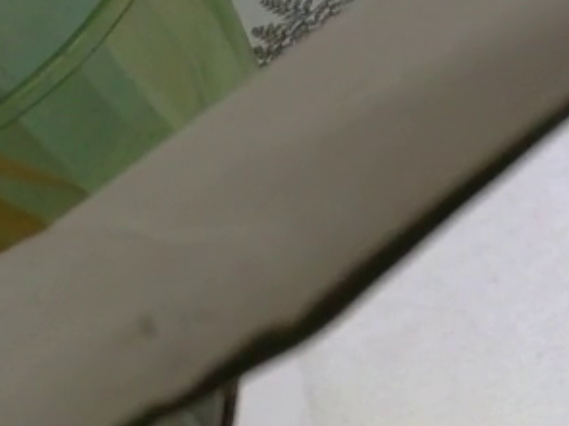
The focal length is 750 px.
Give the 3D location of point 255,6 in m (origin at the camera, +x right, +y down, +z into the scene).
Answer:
(-0.009, -0.066, 0.253)

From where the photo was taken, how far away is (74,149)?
0.420 feet

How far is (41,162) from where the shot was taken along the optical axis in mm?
127

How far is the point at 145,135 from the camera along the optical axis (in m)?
0.135

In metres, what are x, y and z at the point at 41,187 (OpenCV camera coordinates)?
(-0.042, -0.004, 0.131)

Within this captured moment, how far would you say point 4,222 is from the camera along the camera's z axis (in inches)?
5.46

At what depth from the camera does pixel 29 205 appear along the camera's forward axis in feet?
0.441

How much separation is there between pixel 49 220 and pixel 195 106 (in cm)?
3.4

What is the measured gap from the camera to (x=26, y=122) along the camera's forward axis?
0.120m

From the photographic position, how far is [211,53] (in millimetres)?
145

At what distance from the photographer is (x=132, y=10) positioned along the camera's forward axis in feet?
0.402

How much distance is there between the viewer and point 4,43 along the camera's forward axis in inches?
7.44

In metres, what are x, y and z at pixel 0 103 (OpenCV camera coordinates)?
(-0.042, -0.016, 0.116)

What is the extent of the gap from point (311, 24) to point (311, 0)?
1.0cm
